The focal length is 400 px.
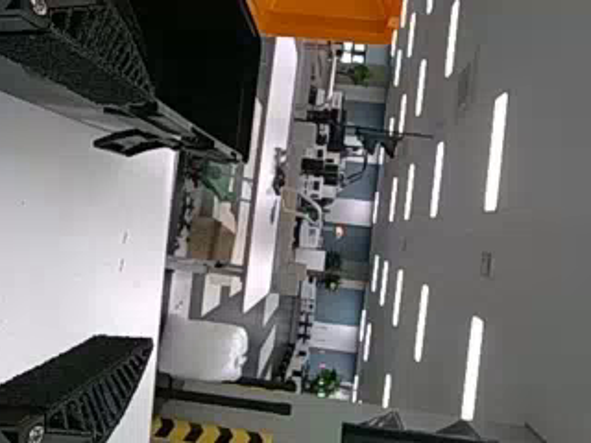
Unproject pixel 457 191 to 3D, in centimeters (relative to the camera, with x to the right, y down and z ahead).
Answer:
(229.6, -43.5, 563.2)

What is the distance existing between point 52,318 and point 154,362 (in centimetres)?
28.9

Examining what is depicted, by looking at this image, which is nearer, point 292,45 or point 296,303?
point 292,45

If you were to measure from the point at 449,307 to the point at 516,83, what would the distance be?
112.82 inches

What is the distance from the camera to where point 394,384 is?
791.9 cm

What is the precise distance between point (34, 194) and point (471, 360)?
460.3 cm

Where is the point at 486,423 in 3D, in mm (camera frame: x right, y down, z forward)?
(1439, 1524, 2969)

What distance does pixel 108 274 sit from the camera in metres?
0.51

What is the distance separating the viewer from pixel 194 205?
3.04 m

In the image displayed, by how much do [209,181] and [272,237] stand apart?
0.99m

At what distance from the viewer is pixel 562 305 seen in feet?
9.18

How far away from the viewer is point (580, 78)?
2930mm

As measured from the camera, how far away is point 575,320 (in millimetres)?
2621

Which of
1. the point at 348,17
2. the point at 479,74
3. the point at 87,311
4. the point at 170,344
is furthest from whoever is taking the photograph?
the point at 479,74

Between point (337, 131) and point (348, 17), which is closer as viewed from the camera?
point (348, 17)

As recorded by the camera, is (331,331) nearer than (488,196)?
No

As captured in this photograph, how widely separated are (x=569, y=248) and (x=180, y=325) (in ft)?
8.99

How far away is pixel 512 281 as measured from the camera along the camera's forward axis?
11.825 ft

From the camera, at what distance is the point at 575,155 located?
2.87 m

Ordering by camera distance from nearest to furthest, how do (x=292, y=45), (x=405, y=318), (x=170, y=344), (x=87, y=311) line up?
(x=87, y=311)
(x=292, y=45)
(x=170, y=344)
(x=405, y=318)

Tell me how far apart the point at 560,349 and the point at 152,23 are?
3.24 m

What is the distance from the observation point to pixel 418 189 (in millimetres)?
8178

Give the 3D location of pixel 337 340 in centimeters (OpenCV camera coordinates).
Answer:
(120.0, 343.0, 1151.6)
